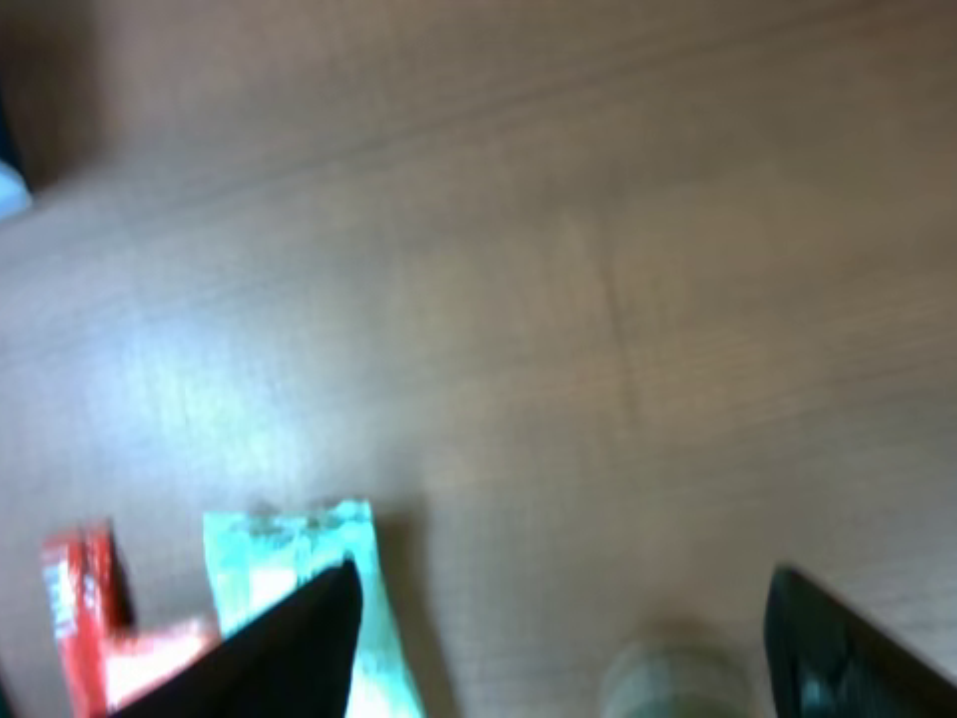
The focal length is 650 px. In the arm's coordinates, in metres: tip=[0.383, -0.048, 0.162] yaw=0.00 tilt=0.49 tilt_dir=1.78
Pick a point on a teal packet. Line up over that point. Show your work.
Teal packet: pixel (270, 549)
Spot straight below the gripper: (609, 463)
Error right in the image ≈ -0.133 m
Error up in the image ≈ -0.034 m
Image right, in the arm's axes = (cos(yaw), sin(yaw)) = (cos(0.00), sin(0.00)) = (1.000, 0.000)
Image up, in the arm's axes = (-sin(yaw), cos(yaw)) = (0.000, 1.000)
Move = error right × image right + error up × image up = -0.133 × (1.000, 0.000) + (-0.034) × (0.000, 1.000) = (-0.133, -0.034) m
Goal = tip + move = (0.383, -0.048) + (-0.133, -0.034) = (0.250, -0.082) m
Length of the move = √((-0.133)² + (-0.034)²) = 0.137 m
Lined up already (within 0.02 m)? 0.137 ≥ 0.02, so no
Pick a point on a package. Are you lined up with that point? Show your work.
Package: pixel (118, 659)
Spot straight below the gripper: (609, 463)
Error right in the image ≈ -0.204 m
Error up in the image ≈ -0.084 m
Image right, in the arm's axes = (cos(yaw), sin(yaw)) = (cos(0.00), sin(0.00)) = (1.000, 0.000)
Image up, in the arm's axes = (-sin(yaw), cos(yaw)) = (0.000, 1.000)
Move = error right × image right + error up × image up = -0.204 × (1.000, 0.000) + (-0.084) × (0.000, 1.000) = (-0.204, -0.084) m
Goal = tip + move = (0.383, -0.048) + (-0.204, -0.084) = (0.179, -0.132) m
Length of the move = √((-0.204)² + (-0.084)²) = 0.221 m
Lined up (within 0.02 m)? 0.221 ≥ 0.02, so no
